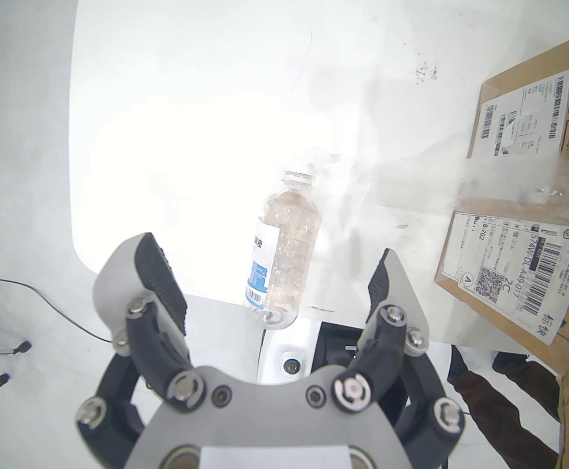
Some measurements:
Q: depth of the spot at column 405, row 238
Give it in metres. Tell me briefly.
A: Roughly 0.276m from the viewpoint.
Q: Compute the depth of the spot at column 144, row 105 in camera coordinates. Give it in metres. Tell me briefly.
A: About 0.247m from the camera.
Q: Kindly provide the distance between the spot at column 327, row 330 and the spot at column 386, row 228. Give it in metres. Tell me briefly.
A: I'd say 0.593m.
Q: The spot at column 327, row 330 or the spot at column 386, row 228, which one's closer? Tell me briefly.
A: The spot at column 386, row 228, it seems.
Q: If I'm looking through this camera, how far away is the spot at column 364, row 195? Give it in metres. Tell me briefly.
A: I'd estimate 0.265m.
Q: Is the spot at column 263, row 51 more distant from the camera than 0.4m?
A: No.
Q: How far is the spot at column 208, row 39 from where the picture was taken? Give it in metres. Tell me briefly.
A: Around 0.231m.
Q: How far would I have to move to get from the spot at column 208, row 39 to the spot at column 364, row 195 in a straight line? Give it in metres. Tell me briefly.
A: They're about 0.246m apart.
